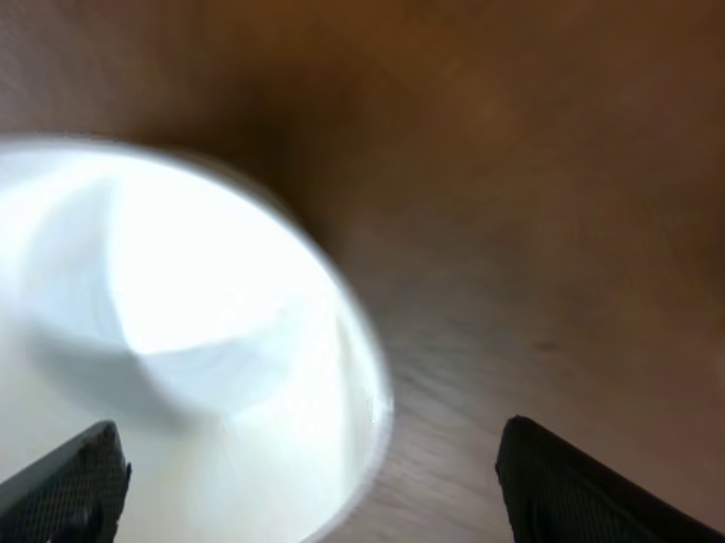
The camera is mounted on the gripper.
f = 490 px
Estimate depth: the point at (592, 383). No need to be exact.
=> 17 cm
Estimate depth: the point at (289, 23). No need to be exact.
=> 12 cm
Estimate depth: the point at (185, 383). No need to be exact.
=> 16 cm
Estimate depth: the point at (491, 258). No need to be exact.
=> 15 cm
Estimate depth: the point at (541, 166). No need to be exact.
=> 14 cm
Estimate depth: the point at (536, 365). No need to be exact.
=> 16 cm
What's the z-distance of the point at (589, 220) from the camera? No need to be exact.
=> 14 cm
